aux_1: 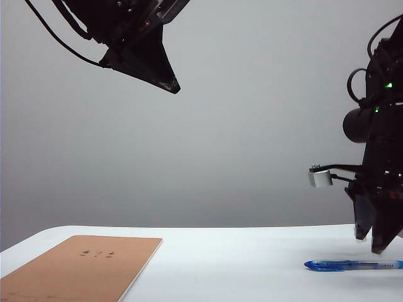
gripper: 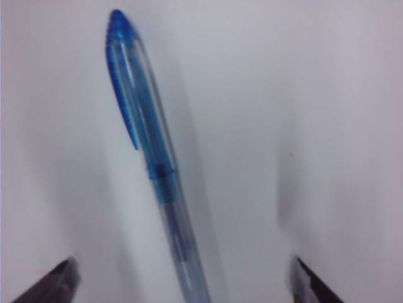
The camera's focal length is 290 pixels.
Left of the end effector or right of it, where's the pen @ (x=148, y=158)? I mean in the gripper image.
left
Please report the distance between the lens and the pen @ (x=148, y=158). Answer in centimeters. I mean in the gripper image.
12.9 cm
